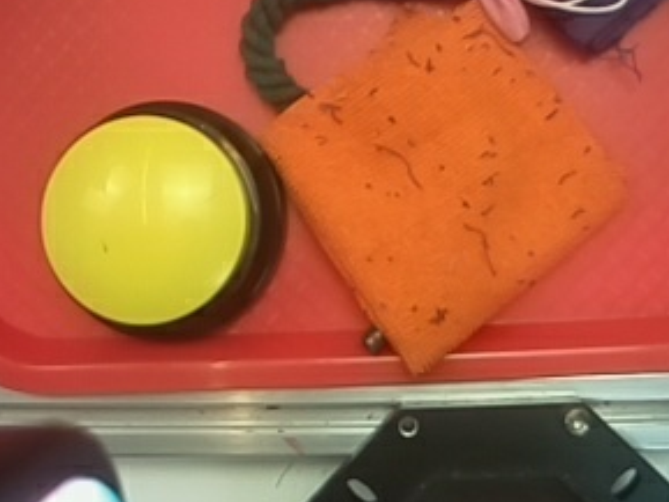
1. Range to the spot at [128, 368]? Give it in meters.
It's about 0.297 meters away.
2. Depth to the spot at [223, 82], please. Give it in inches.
Close to 11.7 inches.
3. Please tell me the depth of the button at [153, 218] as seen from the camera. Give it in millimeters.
It's about 265 millimeters away.
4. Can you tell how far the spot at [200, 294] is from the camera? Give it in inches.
10.6 inches, roughly.
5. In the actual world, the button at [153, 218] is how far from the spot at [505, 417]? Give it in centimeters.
I get 14.1 centimeters.
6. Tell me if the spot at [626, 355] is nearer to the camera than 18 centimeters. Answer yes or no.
no
